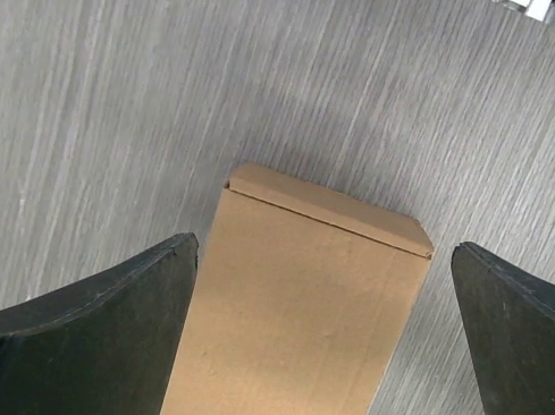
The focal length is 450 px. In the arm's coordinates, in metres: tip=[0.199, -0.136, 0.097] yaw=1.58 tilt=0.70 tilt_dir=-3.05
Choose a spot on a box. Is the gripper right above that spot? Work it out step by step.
Box: at (312, 273)
Going straight down, the gripper lands at: (330, 224)
Gap right in the picture: about -0.007 m
Gap up in the picture: about -0.022 m
Picture right, in the arm's axes = (cos(yaw), sin(yaw)) = (cos(1.58), sin(1.58)) = (-0.009, 1.000)
Picture up, in the arm's axes = (-sin(yaw), cos(yaw)) = (-1.000, -0.009)
Move = gap right * picture right + gap up * picture up = -0.007 * (-0.009, 1.000) + (-0.022) * (-1.000, -0.009) = (0.022, -0.007) m
Goal = tip + move = (0.199, -0.136) + (0.022, -0.007) = (0.221, -0.143) m
Length of the move = sqrt(0.022^2 + (-0.007)^2) = 0.023 m
Lined up (within 0.02 m)? 0.023 >= 0.02, so no
